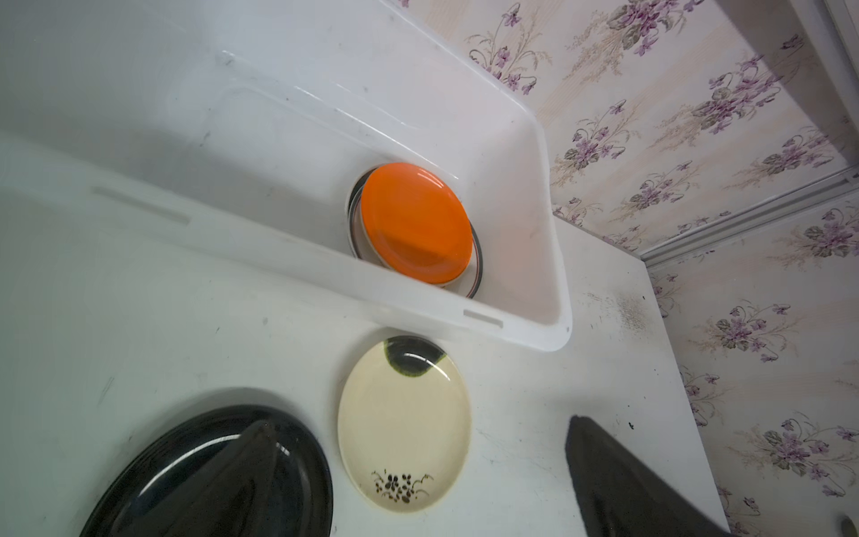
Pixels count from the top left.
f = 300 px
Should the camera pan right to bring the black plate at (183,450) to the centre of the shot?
No

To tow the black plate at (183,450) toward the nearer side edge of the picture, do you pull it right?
No

